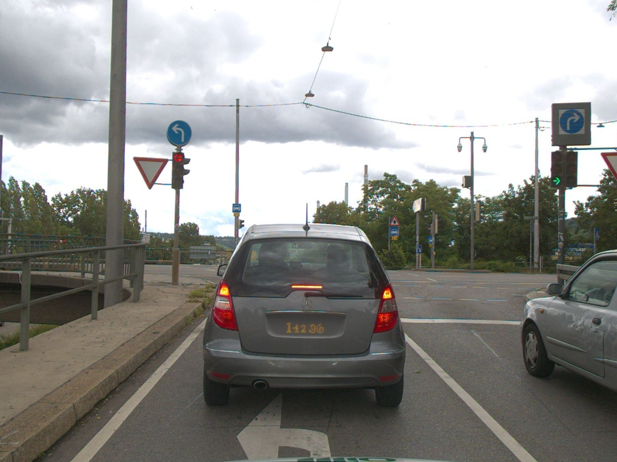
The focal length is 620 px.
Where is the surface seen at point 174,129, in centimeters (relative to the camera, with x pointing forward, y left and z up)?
(1529, 328, 238)

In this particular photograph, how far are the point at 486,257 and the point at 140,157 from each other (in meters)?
41.5

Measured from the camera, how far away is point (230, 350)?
505cm

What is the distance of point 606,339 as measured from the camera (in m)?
5.38

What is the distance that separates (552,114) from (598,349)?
438 inches

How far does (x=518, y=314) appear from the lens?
494 inches

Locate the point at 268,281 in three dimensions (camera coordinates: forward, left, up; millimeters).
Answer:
(5195, 332, -402)

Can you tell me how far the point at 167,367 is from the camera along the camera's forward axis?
691 cm

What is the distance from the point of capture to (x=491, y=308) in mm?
13187

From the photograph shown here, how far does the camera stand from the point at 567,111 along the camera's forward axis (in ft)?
50.4

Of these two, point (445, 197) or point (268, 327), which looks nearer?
point (268, 327)

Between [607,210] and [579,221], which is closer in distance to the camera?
[607,210]

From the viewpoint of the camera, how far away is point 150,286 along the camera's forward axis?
48.3 feet

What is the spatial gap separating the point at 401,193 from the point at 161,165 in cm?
5836

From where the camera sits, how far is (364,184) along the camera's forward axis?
251 ft

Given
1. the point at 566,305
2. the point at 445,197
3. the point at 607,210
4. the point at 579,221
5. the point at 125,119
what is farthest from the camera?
the point at 445,197

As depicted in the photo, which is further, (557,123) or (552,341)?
(557,123)

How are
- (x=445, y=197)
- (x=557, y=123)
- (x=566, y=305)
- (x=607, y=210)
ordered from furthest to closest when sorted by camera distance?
(x=445, y=197)
(x=607, y=210)
(x=557, y=123)
(x=566, y=305)

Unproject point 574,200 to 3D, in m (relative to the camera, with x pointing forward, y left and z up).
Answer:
(52.66, -22.55, 2.50)

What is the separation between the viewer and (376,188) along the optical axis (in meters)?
73.4

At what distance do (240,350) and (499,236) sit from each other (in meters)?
50.0

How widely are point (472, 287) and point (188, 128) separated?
9.72m

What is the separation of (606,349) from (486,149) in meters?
25.3
